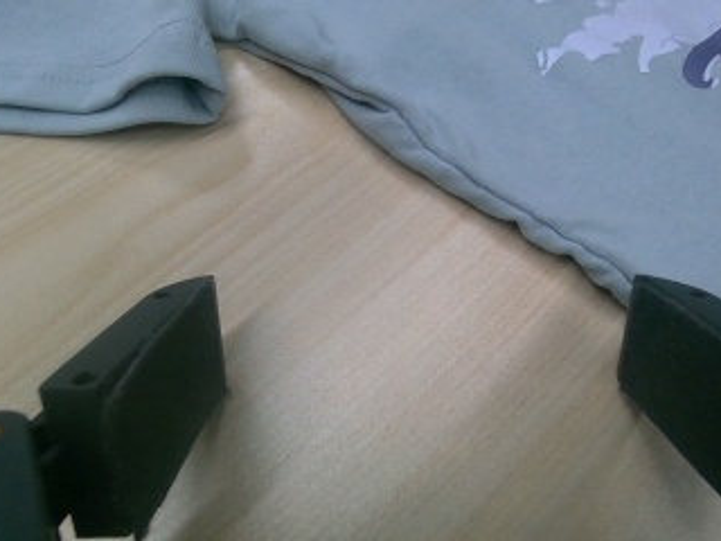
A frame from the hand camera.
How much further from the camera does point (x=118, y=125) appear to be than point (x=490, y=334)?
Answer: 0.027 m.
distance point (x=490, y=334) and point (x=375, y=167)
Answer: 0.052 m.
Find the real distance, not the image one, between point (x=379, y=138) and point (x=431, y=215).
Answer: 0.025 m.
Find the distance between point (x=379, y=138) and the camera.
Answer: 0.128 m.
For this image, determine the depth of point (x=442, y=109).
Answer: 0.131 m.
